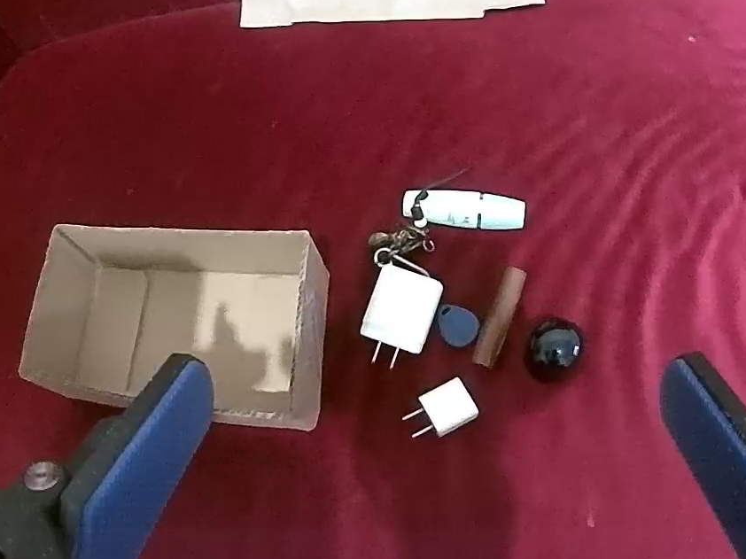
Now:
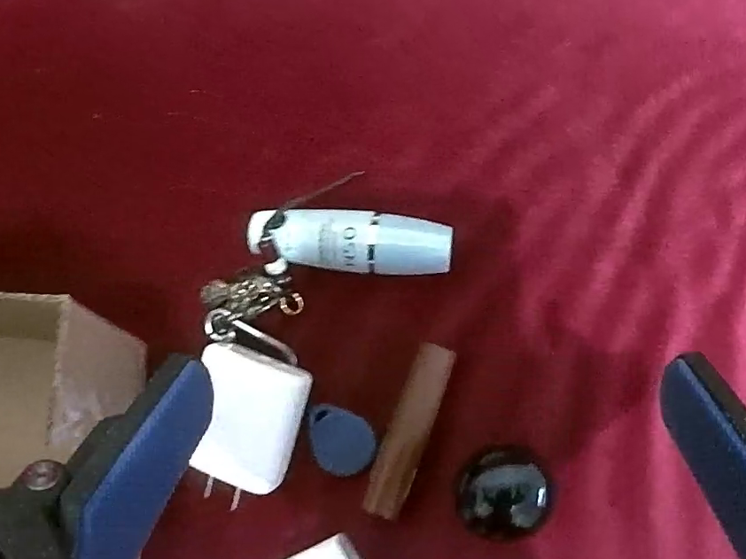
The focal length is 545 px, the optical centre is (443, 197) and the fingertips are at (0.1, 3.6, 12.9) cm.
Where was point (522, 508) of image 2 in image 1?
[564, 356]
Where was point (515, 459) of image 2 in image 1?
[560, 326]
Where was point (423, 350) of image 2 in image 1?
[508, 271]
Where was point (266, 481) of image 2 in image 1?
[416, 344]
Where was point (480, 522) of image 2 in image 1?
[541, 364]
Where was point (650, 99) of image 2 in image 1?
[646, 125]
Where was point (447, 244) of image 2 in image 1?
[522, 212]
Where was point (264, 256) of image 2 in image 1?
[412, 217]
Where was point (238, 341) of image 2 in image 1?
[397, 265]
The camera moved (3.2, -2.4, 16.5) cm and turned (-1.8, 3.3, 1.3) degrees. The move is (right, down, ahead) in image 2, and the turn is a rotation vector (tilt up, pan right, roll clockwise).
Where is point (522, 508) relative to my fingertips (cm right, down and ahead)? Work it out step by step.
Same point in image 1: (564, 356)
Lens distortion: too large to triangulate
Depth by eye ≈ 16.3 cm
Right of the camera ≈ 2.7 cm
Down from the camera ≈ 10.7 cm
Offset = (right, down, depth) − fingertips = (2.7, 10.7, 16.3) − (0.1, 3.6, 12.9) = (2.6, 7.1, 3.4) cm
Between the fingers? no
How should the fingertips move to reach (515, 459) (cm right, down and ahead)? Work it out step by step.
Same point in image 1: (560, 326)
Lens distortion: too large to triangulate
Depth by eye ≈ 17.3 cm
Right of the camera ≈ 2.5 cm
Down from the camera ≈ 9.1 cm
Offset = (right, down, depth) − fingertips = (2.5, 9.1, 17.3) − (0.1, 3.6, 12.9) = (2.4, 5.5, 4.4) cm
Between the fingers? no
